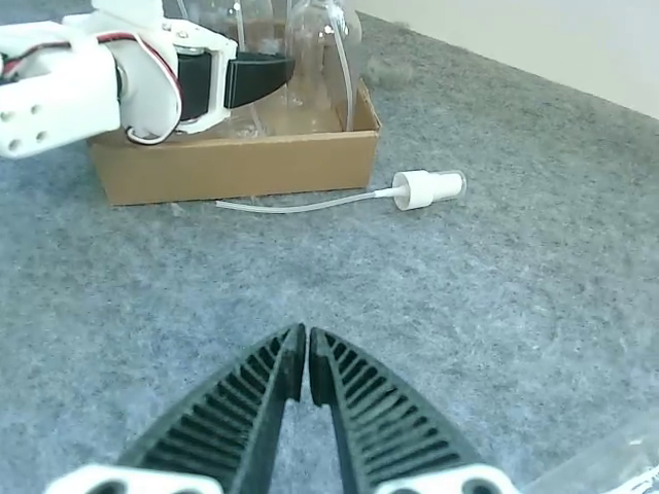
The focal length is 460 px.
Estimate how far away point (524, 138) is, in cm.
34.6
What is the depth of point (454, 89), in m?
0.39
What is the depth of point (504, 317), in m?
0.24
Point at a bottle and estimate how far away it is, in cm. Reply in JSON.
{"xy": [323, 28], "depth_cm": 23.8}
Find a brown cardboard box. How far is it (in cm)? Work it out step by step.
Position in the image: (204, 165)
Edges: (103, 185), (379, 132)
Size in the image = sqrt((379 - 103)^2 + (185 - 132)^2) = 281 px
Real size ≈ 15.2 cm
Distance = focal length * real size / size in the image = 460 * 15.2 / 281 = 24.9 cm
